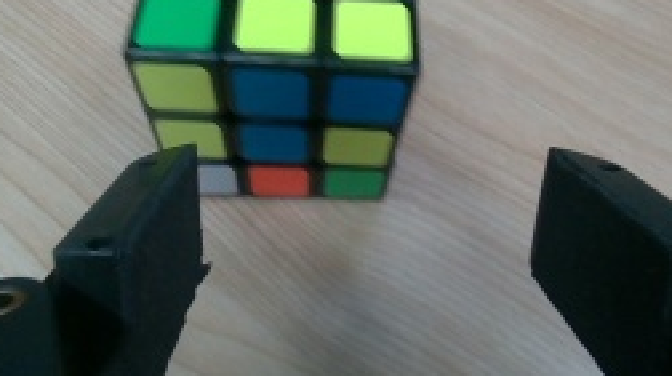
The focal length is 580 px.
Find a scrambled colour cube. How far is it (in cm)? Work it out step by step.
Position in the image: (281, 30)
Opposite edges: (132, 31), (417, 42)
Size in pixels = √((417 − 132)² + (42 − 31)²) = 285 px
Actual size ≈ 5.1 cm
Distance = focal length × actual size ÷ size in pixels = 580 × 5.1 ÷ 285 = 10.4 cm
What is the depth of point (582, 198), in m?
0.088
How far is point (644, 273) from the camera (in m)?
0.074
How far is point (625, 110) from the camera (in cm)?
17.1
